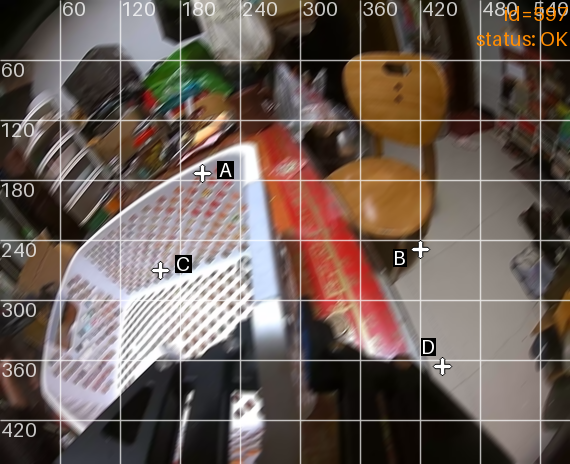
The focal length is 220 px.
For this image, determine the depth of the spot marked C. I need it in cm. 25.5 centimetres
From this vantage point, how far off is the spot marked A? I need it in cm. 17.7 centimetres
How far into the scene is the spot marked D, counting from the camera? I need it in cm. 58.3 centimetres
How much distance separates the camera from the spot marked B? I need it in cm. 91.2 centimetres
